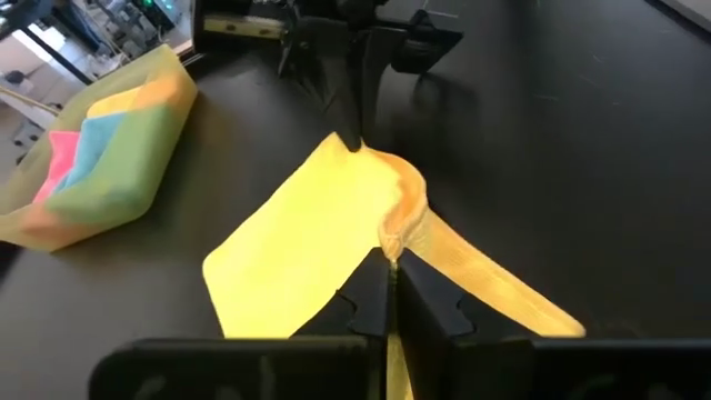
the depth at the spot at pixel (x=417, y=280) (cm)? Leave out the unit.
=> 8.2
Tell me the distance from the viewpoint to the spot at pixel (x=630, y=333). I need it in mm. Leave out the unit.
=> 146
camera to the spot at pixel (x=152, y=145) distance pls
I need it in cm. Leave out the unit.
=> 38.7
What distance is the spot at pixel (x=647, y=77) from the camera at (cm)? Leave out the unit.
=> 21.0
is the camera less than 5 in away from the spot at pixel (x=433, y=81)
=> No.
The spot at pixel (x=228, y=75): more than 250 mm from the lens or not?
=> Yes.
